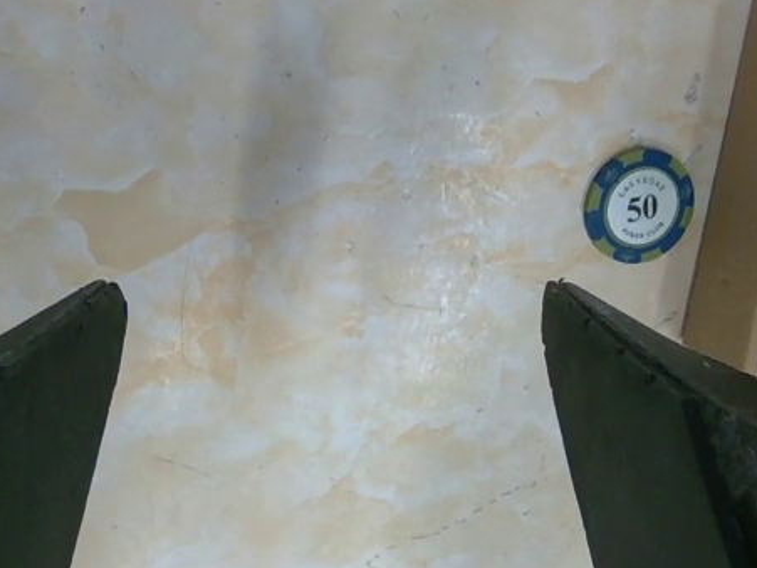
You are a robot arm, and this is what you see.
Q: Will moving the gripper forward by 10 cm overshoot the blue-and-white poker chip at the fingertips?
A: yes
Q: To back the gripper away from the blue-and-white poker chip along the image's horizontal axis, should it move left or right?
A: left
